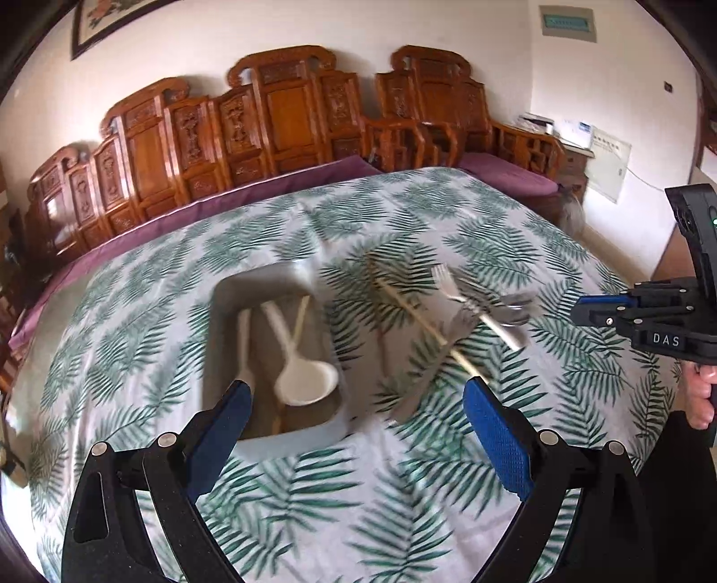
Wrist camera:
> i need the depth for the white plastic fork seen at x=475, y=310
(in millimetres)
317 mm
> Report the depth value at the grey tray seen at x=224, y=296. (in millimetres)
306 mm
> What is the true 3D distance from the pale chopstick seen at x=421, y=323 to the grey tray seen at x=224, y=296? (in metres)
0.236 m
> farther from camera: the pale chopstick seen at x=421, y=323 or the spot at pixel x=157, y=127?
the spot at pixel x=157, y=127
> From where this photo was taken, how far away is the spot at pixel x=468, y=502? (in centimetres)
16.8 cm
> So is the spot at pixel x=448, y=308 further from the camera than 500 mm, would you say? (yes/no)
no
